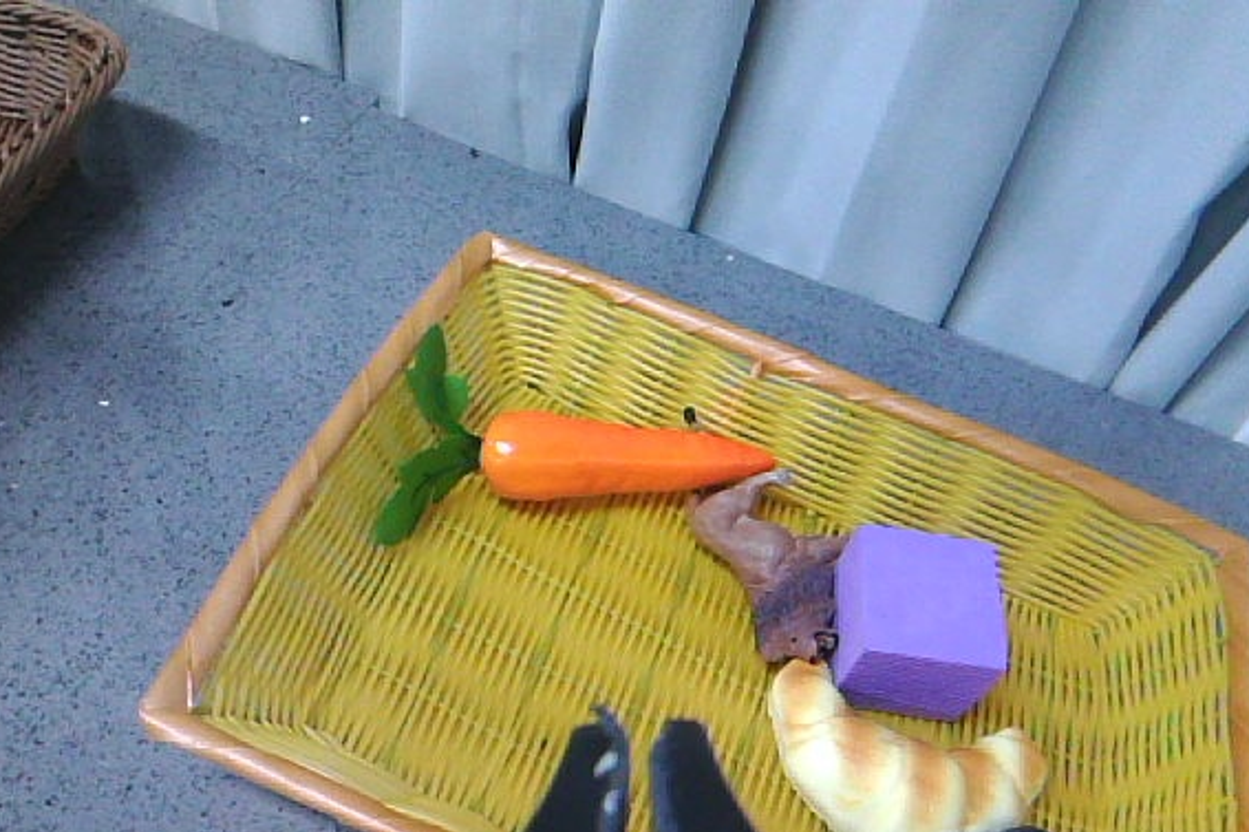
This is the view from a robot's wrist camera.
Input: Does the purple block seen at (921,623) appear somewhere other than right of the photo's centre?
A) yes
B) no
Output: B)
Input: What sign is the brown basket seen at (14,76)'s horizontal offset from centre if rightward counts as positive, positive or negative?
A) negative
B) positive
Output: A)
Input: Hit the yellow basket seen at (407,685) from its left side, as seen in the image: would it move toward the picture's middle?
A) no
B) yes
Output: B)
